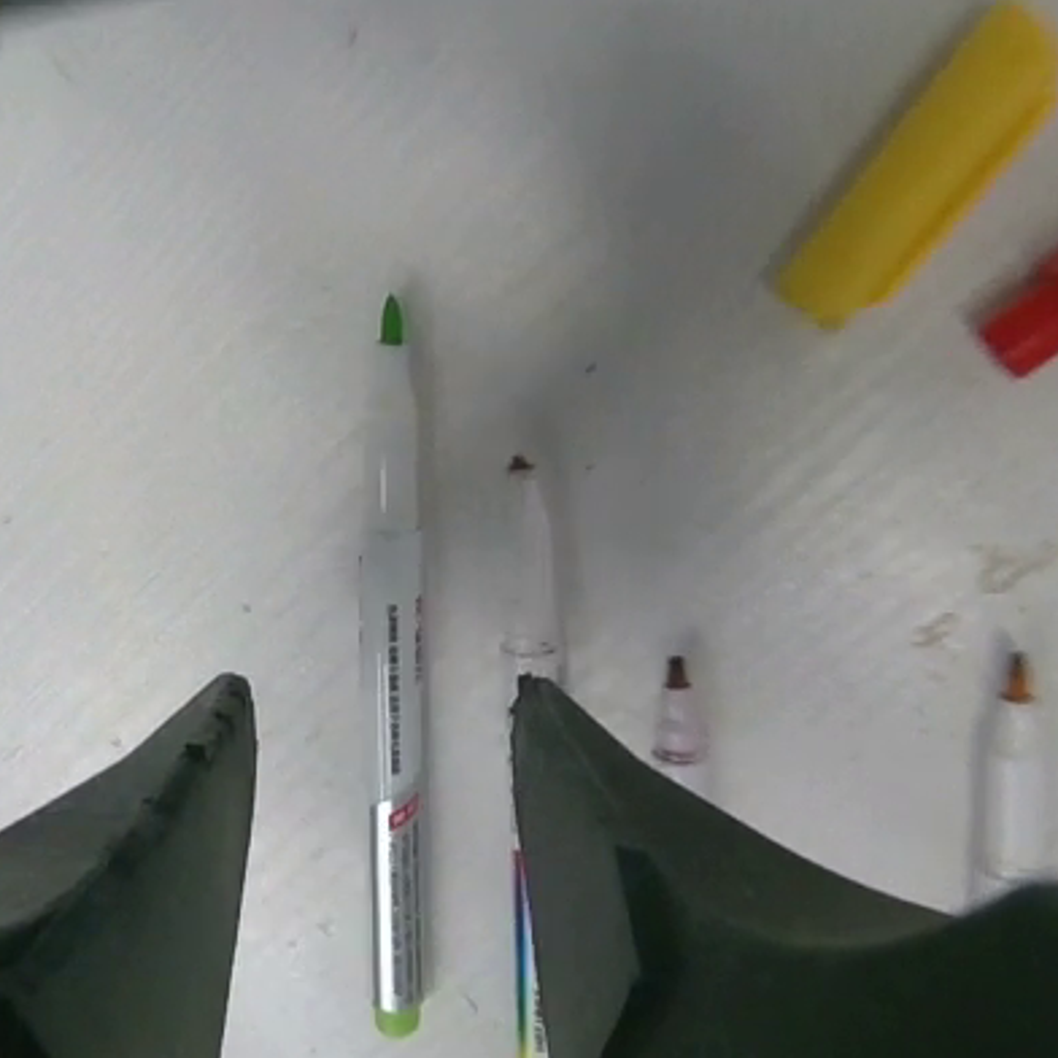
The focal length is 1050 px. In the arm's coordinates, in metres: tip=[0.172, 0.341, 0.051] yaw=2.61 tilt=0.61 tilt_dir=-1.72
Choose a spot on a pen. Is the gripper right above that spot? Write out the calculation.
Pen: at (395, 681)
Going straight down, the gripper lands at: (431, 625)
Error right in the picture ≈ -0.006 m
Error up in the picture ≈ -0.011 m
Picture right, in the arm's axes = (cos(yaw), sin(yaw)) = (cos(2.61), sin(2.61)) = (-0.862, 0.507)
Picture up, in the arm's axes = (-sin(yaw), cos(yaw)) = (-0.507, -0.862)
Move = error right × picture right + error up × picture up = -0.006 × (-0.862, 0.507) + (-0.011) × (-0.507, -0.862) = (0.011, 0.006) m
Target = tip + move = (0.172, 0.341) + (0.011, 0.006) = (0.183, 0.347) m
Distance to move = √(0.011² + 0.006²) = 0.013 m
Lined up (within 0.02 m)? 0.013 < 0.02, so yes
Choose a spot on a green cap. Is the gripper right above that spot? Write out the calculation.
Green cap: at (395, 1024)
Going straight down, the gripper lands at: (431, 625)
Error right in the picture ≈ -0.005 m
Error up in the picture ≈ -0.080 m
Picture right, in the arm's axes = (cos(yaw), sin(yaw)) = (cos(2.61), sin(2.61)) = (-0.862, 0.507)
Picture up, in the arm's axes = (-sin(yaw), cos(yaw)) = (-0.507, -0.862)
Move = error right × picture right + error up × picture up = -0.005 × (-0.862, 0.507) + (-0.080) × (-0.507, -0.862) = (0.045, 0.066) m
Target = tip + move = (0.172, 0.341) + (0.045, 0.066) = (0.217, 0.407) m
Distance to move = √(0.045² + 0.066²) = 0.080 m
Lined up (within 0.02 m)? 0.080 ≥ 0.02, so no
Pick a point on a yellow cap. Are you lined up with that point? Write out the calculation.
Yellow cap: at (989, 101)
Going straight down, the gripper lands at: (431, 625)
Error right in the picture ≈ 0.069 m
Error up in the picture ≈ 0.079 m
Picture right, in the arm's axes = (cos(yaw), sin(yaw)) = (cos(2.61), sin(2.61)) = (-0.862, 0.507)
Picture up, in the arm's axes = (-sin(yaw), cos(yaw)) = (-0.507, -0.862)
Move = error right × picture right + error up × picture up = 0.069 × (-0.862, 0.507) + 0.079 × (-0.507, -0.862) = (-0.100, -0.033) m
Target = tip + move = (0.172, 0.341) + (-0.100, -0.033) = (0.072, 0.308) m
Distance to move = √((-0.100)² + (-0.033)²) = 0.105 m
Lined up (within 0.02 m)? 0.105 ≥ 0.02, so no
